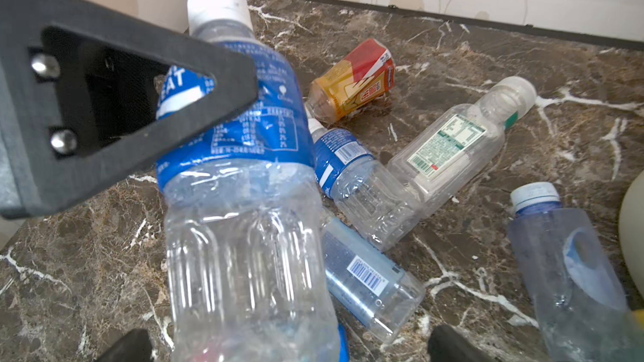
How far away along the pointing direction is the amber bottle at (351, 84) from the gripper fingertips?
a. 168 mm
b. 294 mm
b.
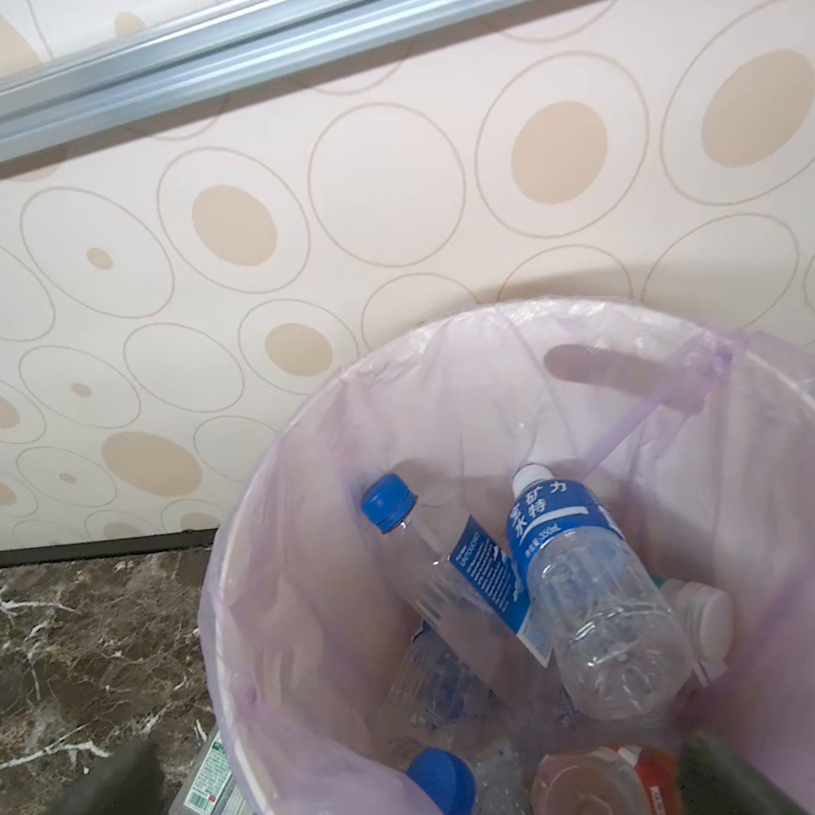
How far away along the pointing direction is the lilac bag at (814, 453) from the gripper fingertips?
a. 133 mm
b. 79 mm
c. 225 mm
a.
